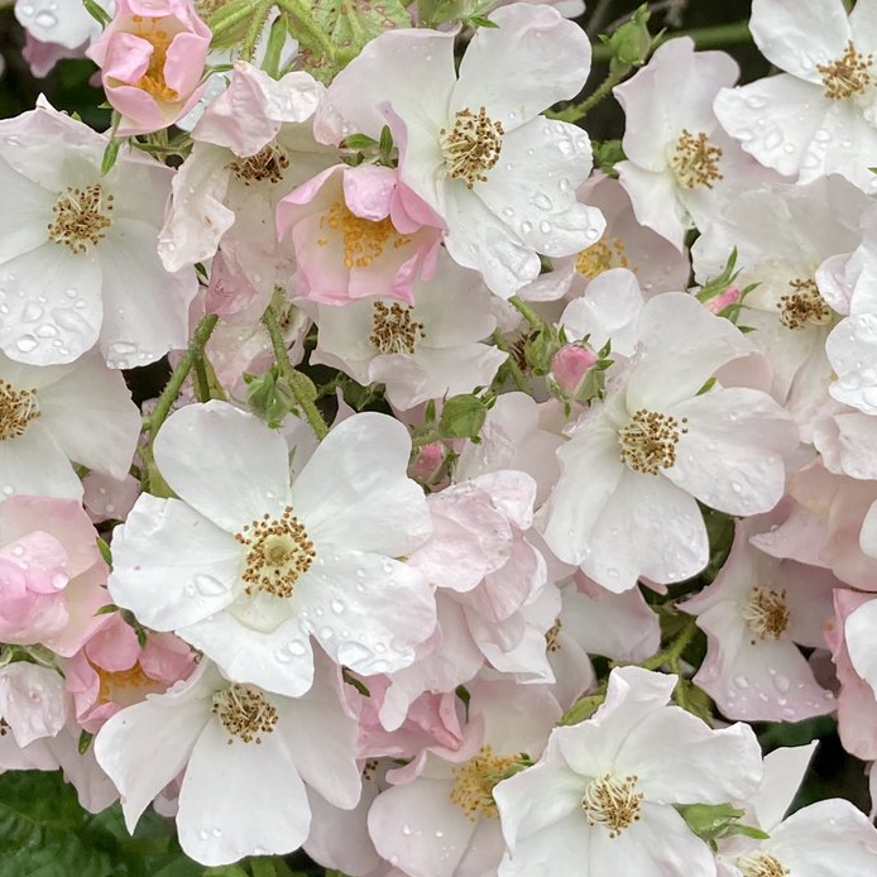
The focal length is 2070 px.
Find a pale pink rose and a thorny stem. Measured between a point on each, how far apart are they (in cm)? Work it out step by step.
Pale pink rose: pixel (37, 579), depth: about 33.5 cm
Thorny stem: pixel (178, 375), depth: about 35.9 cm
Gap in the image plane: about 3.8 cm
Depth gap = 35.9 - 33.5 = 2.4 cm
Straight-line distance = sqrt(gap in the image plane^2 + depth gap^2) = sqrt(3.8^2 + 2.4^2) = 4.5 cm
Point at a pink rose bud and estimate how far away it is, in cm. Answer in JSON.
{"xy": [152, 52], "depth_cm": 32.4}
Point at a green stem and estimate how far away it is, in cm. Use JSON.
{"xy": [292, 375], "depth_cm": 35.2}
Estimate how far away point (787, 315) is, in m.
0.411
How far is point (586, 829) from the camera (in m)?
0.384
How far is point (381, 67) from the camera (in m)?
0.334
